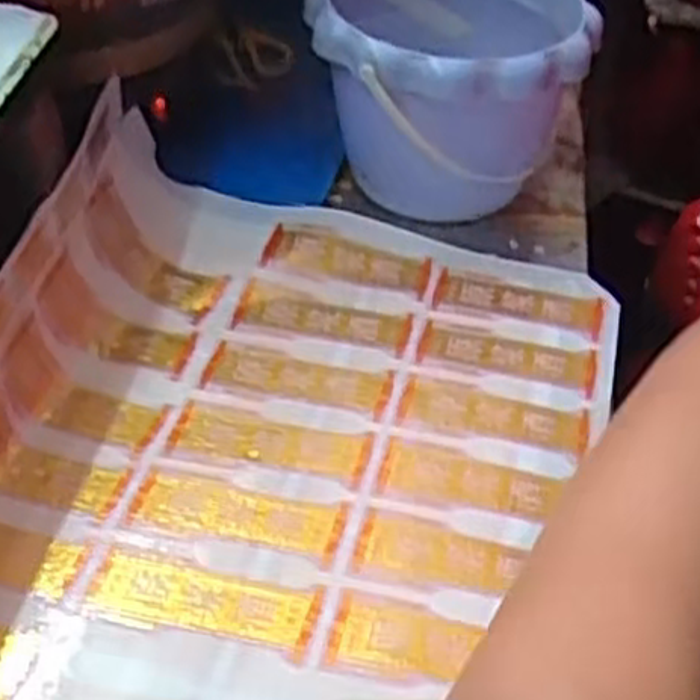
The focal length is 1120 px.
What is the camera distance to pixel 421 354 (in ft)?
1.900

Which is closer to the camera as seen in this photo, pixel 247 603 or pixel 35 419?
pixel 247 603

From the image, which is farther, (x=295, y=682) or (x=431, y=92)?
(x=431, y=92)

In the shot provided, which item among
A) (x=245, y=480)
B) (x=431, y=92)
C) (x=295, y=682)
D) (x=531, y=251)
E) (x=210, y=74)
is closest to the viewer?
(x=295, y=682)

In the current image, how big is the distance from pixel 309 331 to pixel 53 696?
24.4 cm

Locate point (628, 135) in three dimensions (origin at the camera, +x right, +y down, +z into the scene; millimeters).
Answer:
(311, -239, 1263)

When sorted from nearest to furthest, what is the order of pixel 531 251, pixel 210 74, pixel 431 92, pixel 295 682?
pixel 295 682, pixel 431 92, pixel 531 251, pixel 210 74

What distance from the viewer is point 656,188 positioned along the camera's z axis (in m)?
1.381

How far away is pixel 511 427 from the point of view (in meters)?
0.542

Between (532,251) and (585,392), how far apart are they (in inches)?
4.94

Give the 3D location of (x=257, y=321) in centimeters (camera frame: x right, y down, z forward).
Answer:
(-4.8, -1.5, 59.8)

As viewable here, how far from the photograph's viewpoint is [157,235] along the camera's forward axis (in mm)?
634

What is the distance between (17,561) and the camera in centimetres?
46.8

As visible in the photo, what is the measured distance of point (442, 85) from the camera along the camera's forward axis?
57.3 cm

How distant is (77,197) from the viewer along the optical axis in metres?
0.568

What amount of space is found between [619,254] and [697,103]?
0.245m

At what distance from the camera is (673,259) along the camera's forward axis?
1.214 metres

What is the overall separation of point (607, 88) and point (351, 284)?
0.714 m

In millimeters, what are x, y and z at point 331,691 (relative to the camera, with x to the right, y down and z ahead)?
(-7, 131, 420)

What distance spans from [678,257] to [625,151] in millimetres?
150

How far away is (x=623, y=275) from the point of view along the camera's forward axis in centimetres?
150.8

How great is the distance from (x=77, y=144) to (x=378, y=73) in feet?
0.509

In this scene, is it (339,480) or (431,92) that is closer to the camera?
(339,480)
